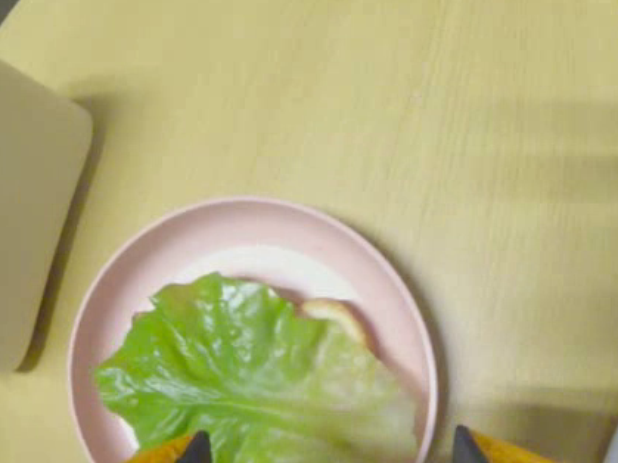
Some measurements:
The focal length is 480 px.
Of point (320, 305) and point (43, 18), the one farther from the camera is point (43, 18).
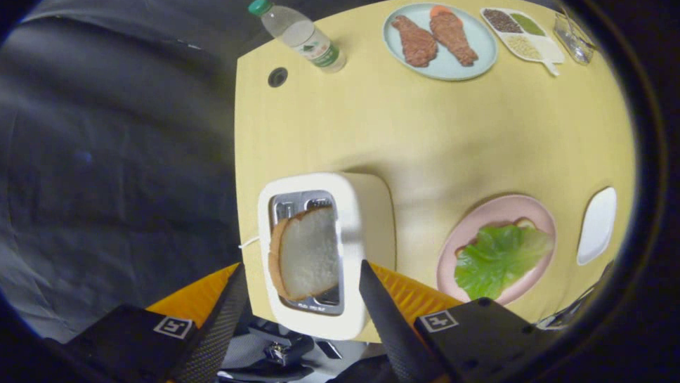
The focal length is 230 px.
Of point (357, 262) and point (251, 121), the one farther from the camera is point (251, 121).
